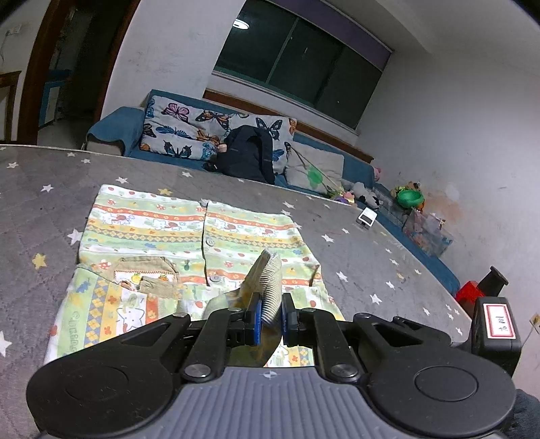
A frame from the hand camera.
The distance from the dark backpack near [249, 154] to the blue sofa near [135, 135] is 0.72m.
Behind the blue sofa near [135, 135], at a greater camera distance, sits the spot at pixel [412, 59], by 0.90m.
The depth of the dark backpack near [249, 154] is 1.50m.
